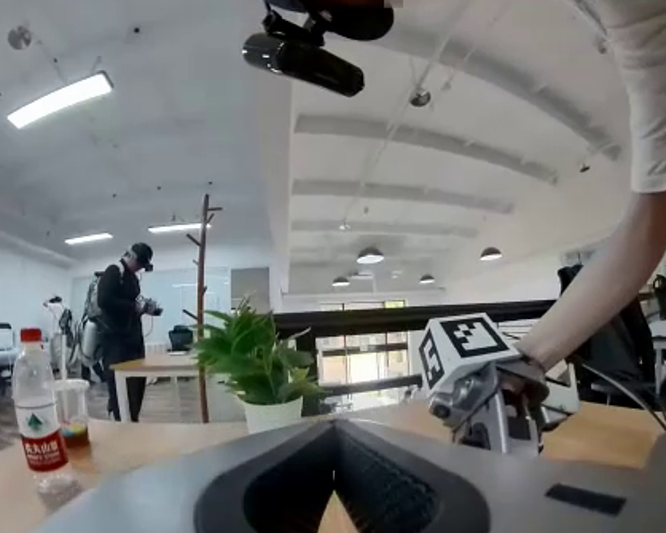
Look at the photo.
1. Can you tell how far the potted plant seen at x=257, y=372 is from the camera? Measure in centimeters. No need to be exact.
34
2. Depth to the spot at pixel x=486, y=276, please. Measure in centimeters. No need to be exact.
632
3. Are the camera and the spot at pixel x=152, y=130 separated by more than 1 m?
Yes
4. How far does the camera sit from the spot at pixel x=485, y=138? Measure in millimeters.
3529
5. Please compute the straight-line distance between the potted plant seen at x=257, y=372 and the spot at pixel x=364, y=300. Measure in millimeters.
7860
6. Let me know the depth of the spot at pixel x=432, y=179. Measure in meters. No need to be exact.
4.79
